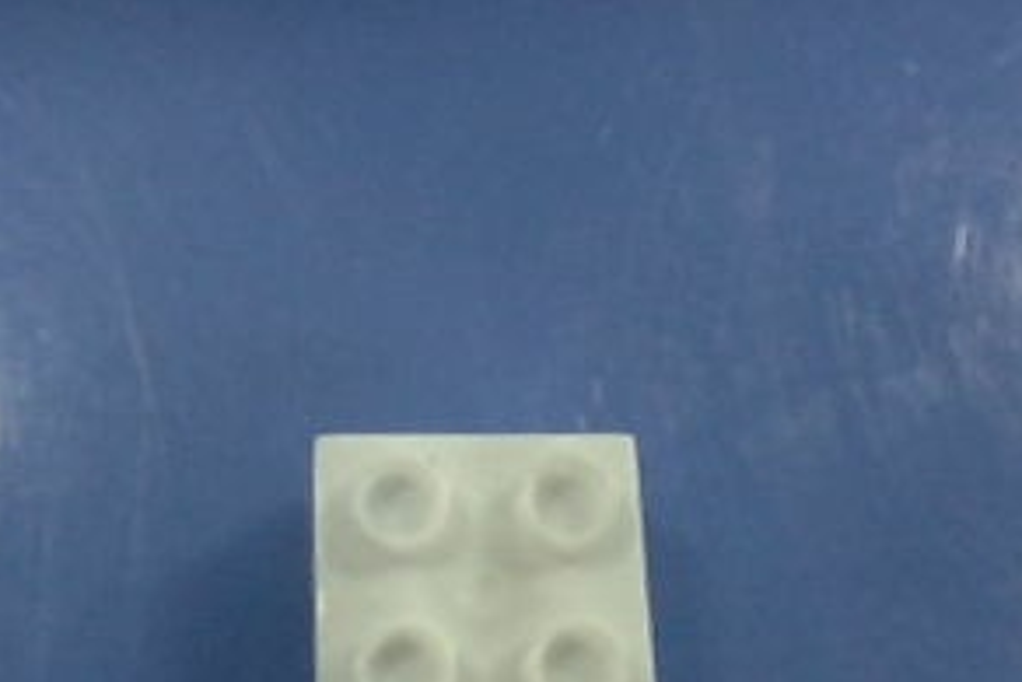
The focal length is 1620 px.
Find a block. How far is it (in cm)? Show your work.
Location: (481, 571)
Edges: (318, 603), (647, 599)
Apparent size = √((647 - 318)² + (603 - 599)²) = 329 px
True size ≈ 3.1 cm
Distance = focal length × true size / apparent size = 1620 × 3.1 / 329 = 15.3 cm
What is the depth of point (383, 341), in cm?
18.4
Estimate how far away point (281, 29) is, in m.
0.20
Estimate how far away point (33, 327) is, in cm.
18.2
